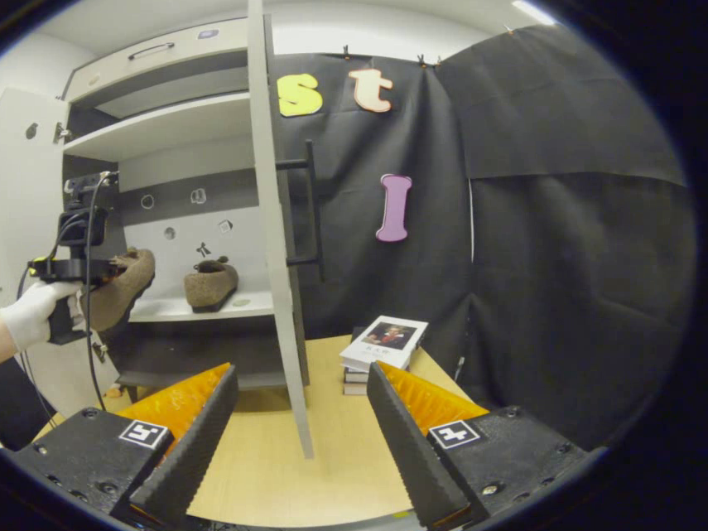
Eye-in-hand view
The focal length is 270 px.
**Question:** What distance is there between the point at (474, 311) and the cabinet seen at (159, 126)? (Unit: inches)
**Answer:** Approximately 54.4 in.

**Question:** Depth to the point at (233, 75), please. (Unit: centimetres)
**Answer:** Estimated at 44.9 cm.

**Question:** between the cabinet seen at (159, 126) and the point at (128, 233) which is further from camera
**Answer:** the point at (128, 233)

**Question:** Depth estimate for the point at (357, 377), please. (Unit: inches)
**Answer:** The depth is 24.5 in.

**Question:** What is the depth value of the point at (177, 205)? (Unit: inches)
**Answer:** 24.1 in.

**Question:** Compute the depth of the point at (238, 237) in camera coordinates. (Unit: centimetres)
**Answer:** Somewhere near 69.3 cm.

